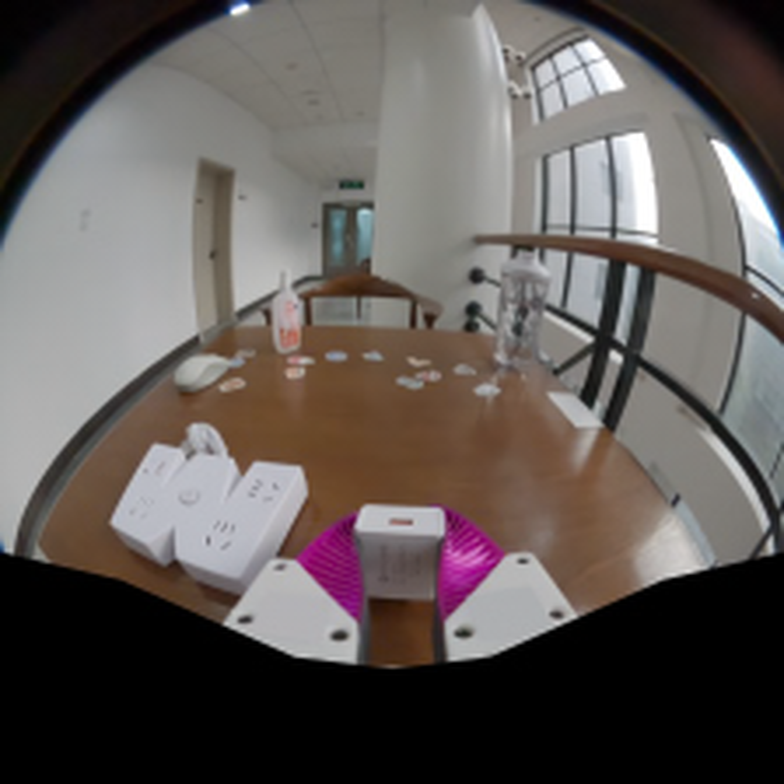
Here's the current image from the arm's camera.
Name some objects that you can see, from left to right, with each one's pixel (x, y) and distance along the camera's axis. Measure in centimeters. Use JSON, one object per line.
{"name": "white computer mouse", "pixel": [197, 372], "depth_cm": 38.8}
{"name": "white power strip", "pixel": [201, 512], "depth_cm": 17.3}
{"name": "white bottle", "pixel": [285, 306], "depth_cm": 50.0}
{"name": "white power strip", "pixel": [285, 607], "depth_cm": 6.9}
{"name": "wooden chair", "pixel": [362, 285], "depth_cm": 118.2}
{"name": "white power strip", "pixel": [516, 603], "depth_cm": 6.7}
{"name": "clear plastic bottle", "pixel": [523, 292], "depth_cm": 44.4}
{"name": "white card", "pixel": [572, 407], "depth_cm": 40.8}

